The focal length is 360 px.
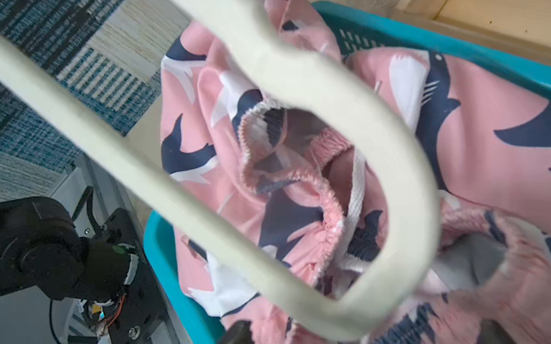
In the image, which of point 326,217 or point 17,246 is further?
point 17,246

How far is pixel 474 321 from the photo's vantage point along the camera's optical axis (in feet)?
0.370

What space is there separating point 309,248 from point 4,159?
0.699 m

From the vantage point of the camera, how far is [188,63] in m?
0.336

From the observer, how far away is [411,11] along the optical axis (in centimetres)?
34.5

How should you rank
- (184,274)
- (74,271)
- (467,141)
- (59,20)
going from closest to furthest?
1. (467,141)
2. (184,274)
3. (74,271)
4. (59,20)

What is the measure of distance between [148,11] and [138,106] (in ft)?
0.569

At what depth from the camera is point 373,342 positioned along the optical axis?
13.9 centimetres

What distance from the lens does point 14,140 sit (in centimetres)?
72.6

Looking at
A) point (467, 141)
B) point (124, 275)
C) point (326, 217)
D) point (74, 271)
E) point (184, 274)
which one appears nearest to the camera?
point (467, 141)

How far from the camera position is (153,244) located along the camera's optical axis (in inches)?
13.84

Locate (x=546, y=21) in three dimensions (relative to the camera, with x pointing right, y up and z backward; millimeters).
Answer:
(254, 132, -284)

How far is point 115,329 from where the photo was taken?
1.663ft

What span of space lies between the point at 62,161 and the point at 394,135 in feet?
2.686

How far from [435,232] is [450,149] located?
0.128m

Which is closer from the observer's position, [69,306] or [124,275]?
[124,275]

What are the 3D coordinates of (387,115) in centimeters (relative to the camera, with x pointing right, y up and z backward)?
(1.9, 0.9, -5.9)

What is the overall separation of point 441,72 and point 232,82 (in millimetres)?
130

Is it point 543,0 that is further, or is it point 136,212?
point 136,212

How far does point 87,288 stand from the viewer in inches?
19.40

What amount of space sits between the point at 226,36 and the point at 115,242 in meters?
0.549

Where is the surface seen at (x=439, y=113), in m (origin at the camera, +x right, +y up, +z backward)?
(0.085, 0.028, -0.175)

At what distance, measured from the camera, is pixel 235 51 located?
0.222 feet
